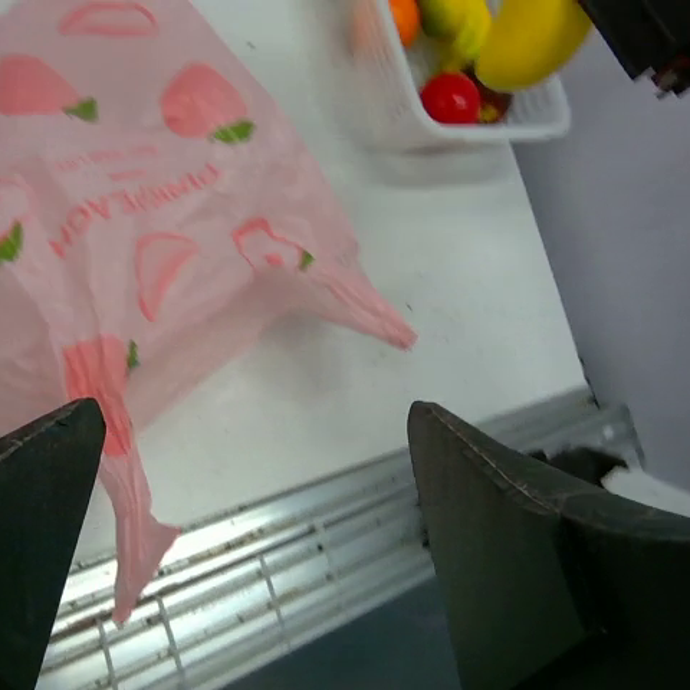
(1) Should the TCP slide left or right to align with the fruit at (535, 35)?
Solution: right
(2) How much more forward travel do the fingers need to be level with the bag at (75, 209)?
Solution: about 194 mm
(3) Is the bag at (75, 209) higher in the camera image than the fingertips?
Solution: yes
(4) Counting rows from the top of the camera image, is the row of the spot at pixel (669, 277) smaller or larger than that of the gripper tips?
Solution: smaller
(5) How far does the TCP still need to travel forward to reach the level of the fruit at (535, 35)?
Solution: about 303 mm
